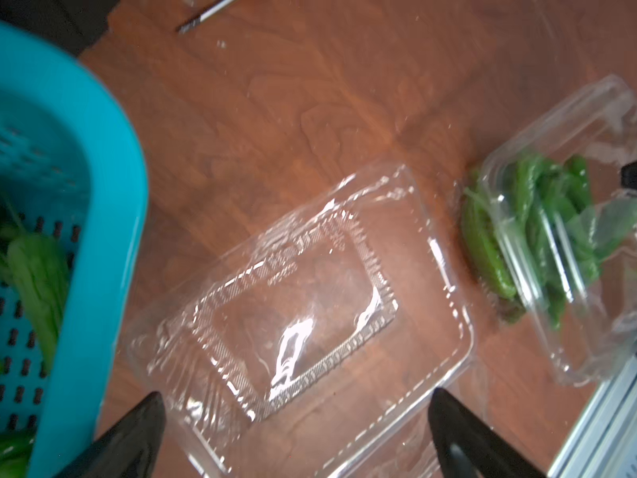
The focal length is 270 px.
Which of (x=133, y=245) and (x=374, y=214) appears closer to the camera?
(x=133, y=245)

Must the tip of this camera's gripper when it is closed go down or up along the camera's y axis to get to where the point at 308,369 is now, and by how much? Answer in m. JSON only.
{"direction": "down", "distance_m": 0.041}

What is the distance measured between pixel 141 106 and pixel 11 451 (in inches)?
7.51

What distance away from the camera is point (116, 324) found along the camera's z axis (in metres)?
0.07

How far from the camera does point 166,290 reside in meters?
0.17

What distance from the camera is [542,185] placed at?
0.24 metres

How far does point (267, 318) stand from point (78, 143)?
0.15m

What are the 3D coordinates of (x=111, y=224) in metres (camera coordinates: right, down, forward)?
(-0.058, -0.004, 0.071)

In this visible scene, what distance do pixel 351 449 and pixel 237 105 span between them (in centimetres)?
26.0

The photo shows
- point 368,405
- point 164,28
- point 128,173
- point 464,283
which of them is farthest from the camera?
point 464,283

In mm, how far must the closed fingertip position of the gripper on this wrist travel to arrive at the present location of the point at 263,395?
118

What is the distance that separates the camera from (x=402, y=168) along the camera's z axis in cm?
21.7

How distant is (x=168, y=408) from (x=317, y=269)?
13.5 centimetres

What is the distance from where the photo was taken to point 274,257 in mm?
190

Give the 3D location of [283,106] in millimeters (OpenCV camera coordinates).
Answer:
(-25, -86, 187)

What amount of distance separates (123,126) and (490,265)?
259mm

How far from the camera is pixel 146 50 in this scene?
0.16 meters

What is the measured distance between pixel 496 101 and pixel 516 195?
0.258ft

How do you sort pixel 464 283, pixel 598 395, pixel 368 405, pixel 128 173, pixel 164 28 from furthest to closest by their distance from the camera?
pixel 598 395 > pixel 464 283 > pixel 368 405 > pixel 164 28 > pixel 128 173

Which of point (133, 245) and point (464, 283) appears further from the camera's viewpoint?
point (464, 283)

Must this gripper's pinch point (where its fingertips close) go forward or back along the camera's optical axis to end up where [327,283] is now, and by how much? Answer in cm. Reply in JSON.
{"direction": "forward", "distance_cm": 10.9}

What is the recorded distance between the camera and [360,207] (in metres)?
0.21

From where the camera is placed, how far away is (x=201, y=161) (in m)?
0.17

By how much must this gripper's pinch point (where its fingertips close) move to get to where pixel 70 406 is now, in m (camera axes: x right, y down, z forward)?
(-0.063, -0.008, -0.026)

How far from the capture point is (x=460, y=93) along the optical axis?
0.23m

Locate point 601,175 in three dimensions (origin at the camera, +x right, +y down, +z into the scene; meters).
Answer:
(0.281, -0.059, 0.286)
